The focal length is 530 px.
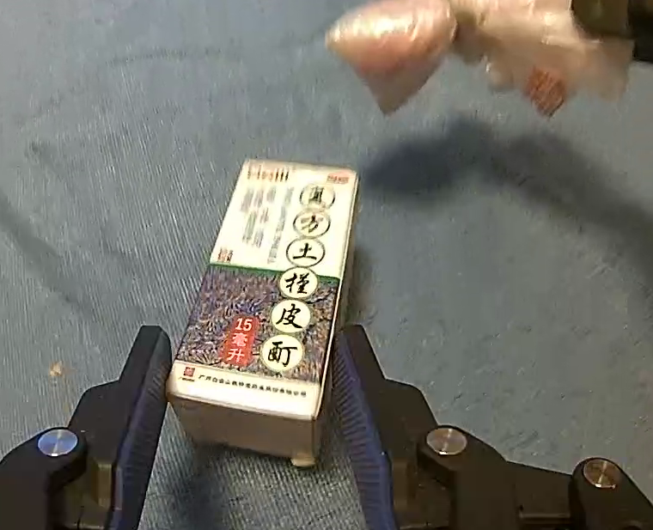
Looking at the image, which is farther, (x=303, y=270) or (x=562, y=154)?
(x=562, y=154)

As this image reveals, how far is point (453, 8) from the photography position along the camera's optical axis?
144mm

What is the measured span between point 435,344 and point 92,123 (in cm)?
16.8

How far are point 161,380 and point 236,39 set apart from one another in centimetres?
19.5

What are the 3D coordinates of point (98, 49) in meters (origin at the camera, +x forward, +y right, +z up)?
(0.241, -0.118, 0.112)

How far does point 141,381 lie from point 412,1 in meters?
0.13

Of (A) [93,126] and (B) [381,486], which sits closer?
(B) [381,486]

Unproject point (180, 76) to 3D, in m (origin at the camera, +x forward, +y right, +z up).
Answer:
(0.228, -0.067, 0.087)

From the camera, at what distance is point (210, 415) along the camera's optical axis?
0.369 feet

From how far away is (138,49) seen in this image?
0.24 metres

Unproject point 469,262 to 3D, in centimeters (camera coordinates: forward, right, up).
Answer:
(17.6, 4.9, 0.0)

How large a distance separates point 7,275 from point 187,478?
0.323 ft

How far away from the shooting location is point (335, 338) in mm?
117

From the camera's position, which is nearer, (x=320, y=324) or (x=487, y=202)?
(x=320, y=324)

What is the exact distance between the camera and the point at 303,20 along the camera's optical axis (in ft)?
0.84

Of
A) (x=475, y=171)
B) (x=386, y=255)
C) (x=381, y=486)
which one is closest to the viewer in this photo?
(x=381, y=486)

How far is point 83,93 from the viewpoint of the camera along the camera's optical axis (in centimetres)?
22.1

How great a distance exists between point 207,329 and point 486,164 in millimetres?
136

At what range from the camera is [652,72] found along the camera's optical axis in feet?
0.82

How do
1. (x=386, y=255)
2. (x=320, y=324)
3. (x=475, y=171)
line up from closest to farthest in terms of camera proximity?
(x=320, y=324) → (x=386, y=255) → (x=475, y=171)

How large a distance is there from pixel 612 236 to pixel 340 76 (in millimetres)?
137

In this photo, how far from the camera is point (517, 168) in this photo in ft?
0.66

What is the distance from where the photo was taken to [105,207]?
18.4cm
